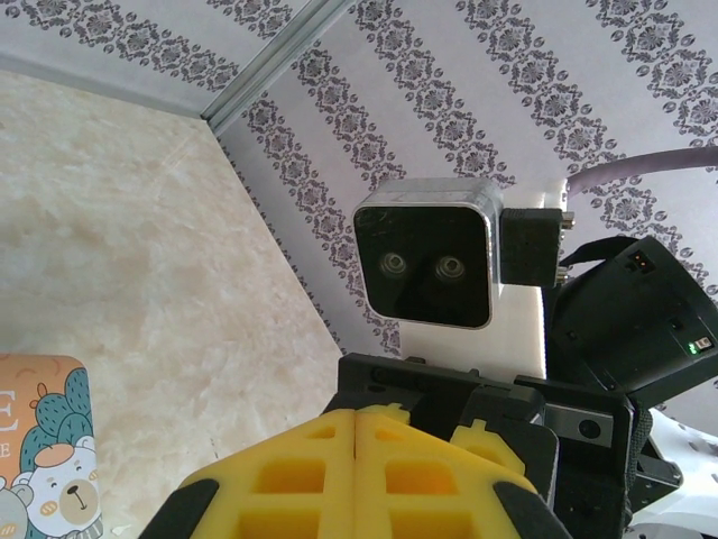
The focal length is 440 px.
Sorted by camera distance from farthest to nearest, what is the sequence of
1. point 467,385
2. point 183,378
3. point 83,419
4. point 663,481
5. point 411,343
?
1. point 183,378
2. point 83,419
3. point 663,481
4. point 411,343
5. point 467,385

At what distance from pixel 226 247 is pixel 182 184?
111mm

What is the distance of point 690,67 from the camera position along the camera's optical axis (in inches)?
22.37

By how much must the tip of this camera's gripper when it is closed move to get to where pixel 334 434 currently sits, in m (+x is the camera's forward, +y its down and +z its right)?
(-0.013, -0.005, -0.004)

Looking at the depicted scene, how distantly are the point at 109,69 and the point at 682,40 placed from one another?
2.551ft

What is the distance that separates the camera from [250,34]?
720 millimetres

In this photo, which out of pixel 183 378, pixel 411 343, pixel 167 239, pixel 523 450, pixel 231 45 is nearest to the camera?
pixel 523 450

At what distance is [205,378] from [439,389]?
1.301 feet

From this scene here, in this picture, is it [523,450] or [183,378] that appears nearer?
[523,450]

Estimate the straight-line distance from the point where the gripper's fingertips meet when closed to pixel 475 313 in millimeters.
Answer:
62

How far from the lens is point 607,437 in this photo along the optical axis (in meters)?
0.135

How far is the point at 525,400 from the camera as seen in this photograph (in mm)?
129

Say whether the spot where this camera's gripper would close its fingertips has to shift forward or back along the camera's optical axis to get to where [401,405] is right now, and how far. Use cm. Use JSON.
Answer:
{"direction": "forward", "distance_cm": 4.5}

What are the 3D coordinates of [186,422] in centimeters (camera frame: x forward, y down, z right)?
(43.8, 14.9, -16.4)

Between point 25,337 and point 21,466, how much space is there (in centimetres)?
14.6

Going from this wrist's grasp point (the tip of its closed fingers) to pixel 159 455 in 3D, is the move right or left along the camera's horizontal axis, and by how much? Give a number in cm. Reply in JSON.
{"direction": "left", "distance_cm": 17.5}

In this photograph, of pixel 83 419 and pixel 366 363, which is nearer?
pixel 366 363

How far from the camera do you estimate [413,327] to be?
0.173 m

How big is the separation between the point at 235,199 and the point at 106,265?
0.300 m

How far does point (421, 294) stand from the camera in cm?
14.2

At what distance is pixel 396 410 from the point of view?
13.5cm

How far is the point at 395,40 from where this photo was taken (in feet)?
2.329

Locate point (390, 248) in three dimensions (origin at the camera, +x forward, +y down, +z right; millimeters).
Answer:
(138, -8, 12)

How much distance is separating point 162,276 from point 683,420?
727 mm

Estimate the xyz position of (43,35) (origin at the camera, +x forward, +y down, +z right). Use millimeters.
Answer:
(529, -288, -374)

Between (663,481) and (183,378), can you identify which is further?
(183,378)

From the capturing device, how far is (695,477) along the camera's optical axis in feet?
0.833
